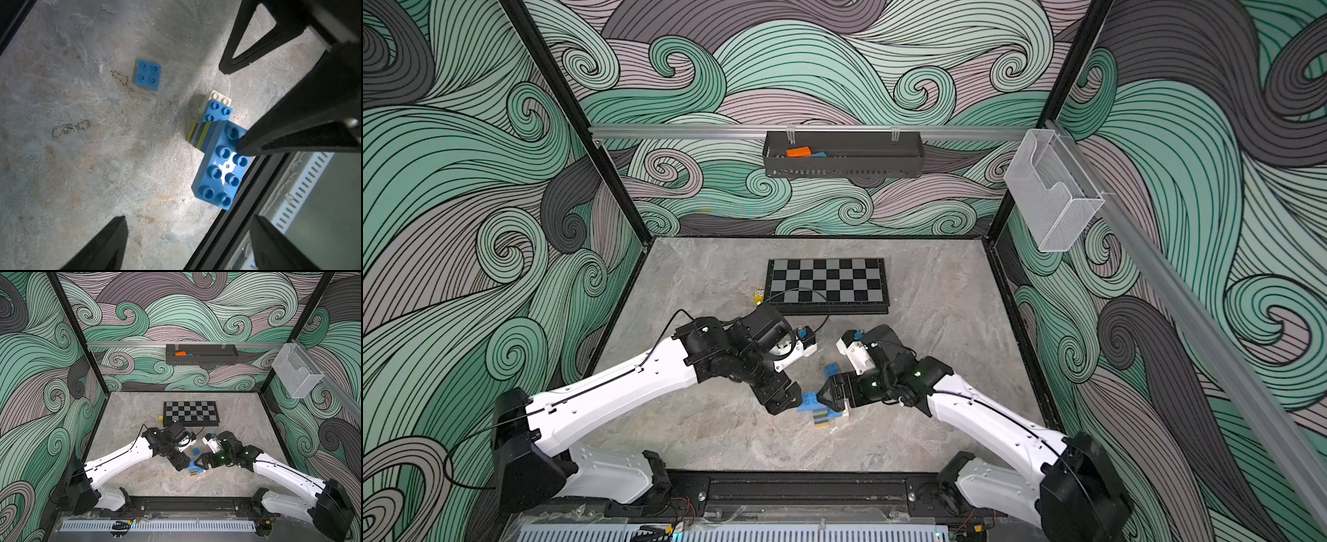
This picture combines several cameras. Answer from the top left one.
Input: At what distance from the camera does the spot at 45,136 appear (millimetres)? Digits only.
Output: 230
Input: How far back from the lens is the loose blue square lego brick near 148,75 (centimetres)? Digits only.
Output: 22.1
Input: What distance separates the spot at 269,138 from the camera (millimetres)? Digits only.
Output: 80
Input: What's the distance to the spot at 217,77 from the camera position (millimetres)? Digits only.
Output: 251
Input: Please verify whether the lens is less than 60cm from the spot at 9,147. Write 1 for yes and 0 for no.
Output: 1
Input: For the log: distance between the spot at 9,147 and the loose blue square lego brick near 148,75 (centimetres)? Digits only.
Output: 21.8
